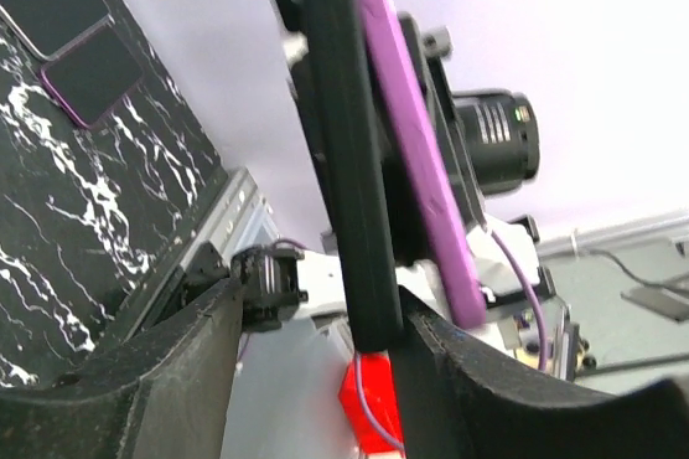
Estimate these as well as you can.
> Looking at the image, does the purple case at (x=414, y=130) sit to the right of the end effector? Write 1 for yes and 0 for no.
1
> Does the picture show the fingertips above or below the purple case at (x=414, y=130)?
Below.
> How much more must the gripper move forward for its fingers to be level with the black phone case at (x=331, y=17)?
Approx. 17mm.
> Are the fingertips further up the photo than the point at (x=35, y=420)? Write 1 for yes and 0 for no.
1.
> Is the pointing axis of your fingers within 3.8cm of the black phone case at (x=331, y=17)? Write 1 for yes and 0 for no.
0
